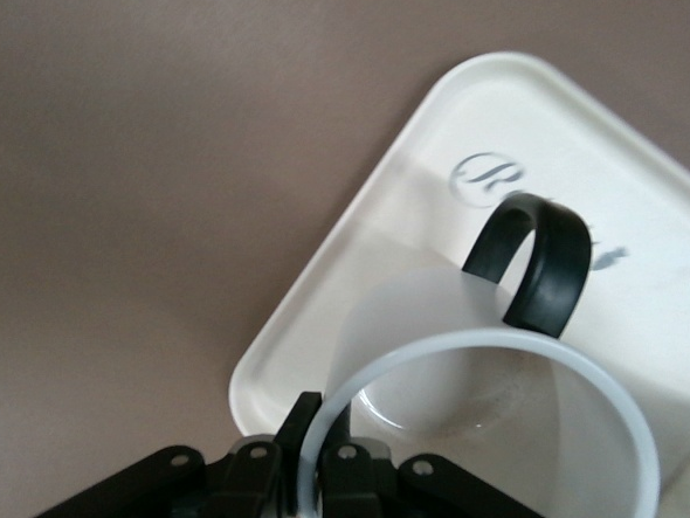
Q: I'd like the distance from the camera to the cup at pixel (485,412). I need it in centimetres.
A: 19
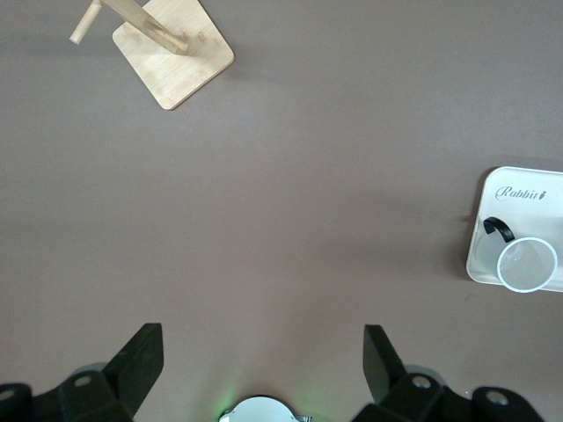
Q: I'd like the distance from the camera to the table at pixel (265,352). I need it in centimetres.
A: 71
